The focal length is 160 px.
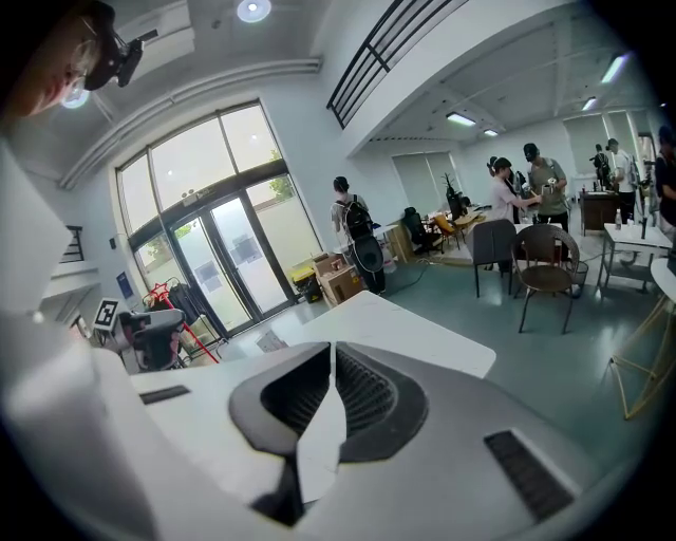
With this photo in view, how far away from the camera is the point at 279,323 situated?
2.711m

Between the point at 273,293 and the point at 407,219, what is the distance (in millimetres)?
3348

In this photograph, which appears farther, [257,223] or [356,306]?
[257,223]

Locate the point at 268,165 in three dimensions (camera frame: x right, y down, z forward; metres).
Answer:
(-1.308, -1.971, 2.666)

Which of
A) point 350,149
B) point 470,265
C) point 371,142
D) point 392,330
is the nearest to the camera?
point 392,330

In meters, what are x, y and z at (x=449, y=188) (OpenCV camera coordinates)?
(3.326, -2.295, 3.837)

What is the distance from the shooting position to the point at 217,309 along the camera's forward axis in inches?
105.02

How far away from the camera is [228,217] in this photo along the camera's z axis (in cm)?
259.1

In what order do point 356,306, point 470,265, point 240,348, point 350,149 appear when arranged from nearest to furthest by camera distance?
point 356,306, point 470,265, point 240,348, point 350,149

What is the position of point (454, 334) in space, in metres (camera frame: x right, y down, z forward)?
(0.361, 0.206, 0.399)

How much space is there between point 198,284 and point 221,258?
717 mm

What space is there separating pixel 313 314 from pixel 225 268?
1854 mm

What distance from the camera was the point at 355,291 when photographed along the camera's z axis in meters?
2.442

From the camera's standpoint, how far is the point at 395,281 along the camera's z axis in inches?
96.67

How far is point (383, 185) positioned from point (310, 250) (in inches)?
87.22

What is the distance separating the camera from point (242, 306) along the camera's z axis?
9.290 ft

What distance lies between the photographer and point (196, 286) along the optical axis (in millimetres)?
2469

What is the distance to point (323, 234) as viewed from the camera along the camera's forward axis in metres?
2.965

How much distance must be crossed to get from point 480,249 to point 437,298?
31.14 inches

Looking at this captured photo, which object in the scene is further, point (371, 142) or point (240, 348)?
point (371, 142)

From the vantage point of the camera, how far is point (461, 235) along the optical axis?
11.254 feet

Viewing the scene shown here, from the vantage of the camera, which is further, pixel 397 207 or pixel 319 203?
pixel 397 207

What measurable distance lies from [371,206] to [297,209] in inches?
60.58
